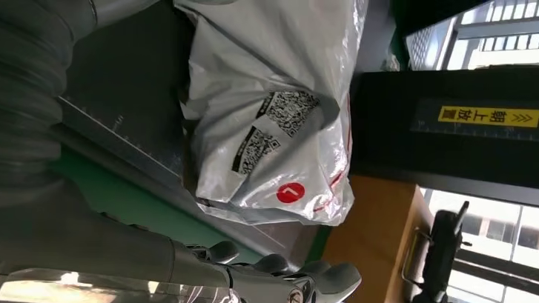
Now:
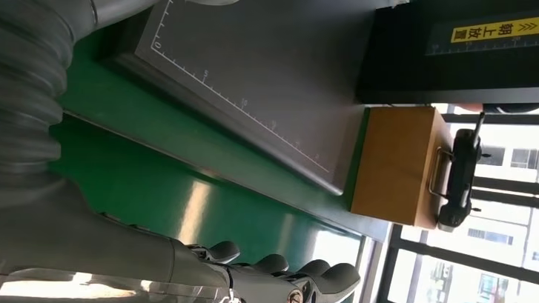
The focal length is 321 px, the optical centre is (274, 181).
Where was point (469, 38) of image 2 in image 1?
[458, 120]
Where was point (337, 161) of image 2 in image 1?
[298, 234]
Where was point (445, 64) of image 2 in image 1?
[430, 143]
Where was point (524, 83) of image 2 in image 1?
[517, 180]
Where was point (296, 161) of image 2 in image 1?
[244, 235]
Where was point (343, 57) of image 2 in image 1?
hidden
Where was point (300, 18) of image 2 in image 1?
hidden
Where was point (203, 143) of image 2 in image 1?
[114, 204]
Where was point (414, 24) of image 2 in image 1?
[401, 94]
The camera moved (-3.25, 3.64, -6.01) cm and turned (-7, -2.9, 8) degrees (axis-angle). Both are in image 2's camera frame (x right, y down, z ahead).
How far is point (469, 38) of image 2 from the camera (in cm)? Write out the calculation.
Match in image 1: (458, 120)
Lens distortion: small
With the camera's turn undone = (458, 120) rotated by (7, 2.9, -8) degrees = (474, 47)
Disparity in y = 47 − 38 = 9 px, too small to triangulate
Depth by eye ≈ 37.0 cm
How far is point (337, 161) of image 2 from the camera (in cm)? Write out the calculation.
Match in image 1: (298, 234)
Lens distortion: small
With the camera's turn undone = (298, 234) rotated by (7, 2.9, -8) degrees = (318, 190)
Disparity in y = 190 − 161 = 29 px
Pixels from centre = 190 − 181 = 9 px
Depth = (focal length × move down − pixels from centre × move ahead) ÷ disparity = (321 × 3.64 − 9 × (-6.01)) ÷ 29 = (1168.44 − (-54.09)) ÷ 29 = 1222.53 ÷ 29 = 42.2 cm
